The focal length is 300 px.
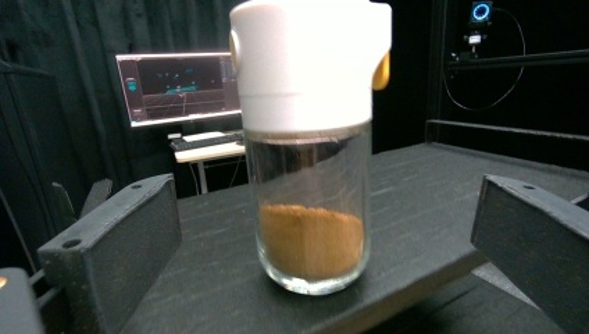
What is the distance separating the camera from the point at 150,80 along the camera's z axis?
1.697 meters

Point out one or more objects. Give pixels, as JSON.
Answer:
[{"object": "clear cylindrical jar", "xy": [310, 202]}]

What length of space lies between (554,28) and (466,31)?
0.291 metres

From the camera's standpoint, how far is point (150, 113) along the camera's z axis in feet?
5.622

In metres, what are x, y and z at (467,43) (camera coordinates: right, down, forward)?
(0.714, -0.511, 1.238)

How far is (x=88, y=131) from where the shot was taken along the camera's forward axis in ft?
6.269

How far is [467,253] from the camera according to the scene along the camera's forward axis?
163 millimetres

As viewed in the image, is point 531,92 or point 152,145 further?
point 152,145

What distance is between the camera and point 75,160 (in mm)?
1885

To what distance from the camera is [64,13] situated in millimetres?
1826

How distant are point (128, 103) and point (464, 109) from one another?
5.511 ft

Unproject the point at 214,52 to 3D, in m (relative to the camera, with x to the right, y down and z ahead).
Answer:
(-0.515, -0.740, 1.933)

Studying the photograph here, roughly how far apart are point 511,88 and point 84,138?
7.540 feet

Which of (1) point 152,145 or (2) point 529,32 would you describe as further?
(1) point 152,145

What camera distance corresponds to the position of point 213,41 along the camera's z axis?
2.219m

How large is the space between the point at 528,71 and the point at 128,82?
72.05 inches

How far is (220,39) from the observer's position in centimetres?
223.3
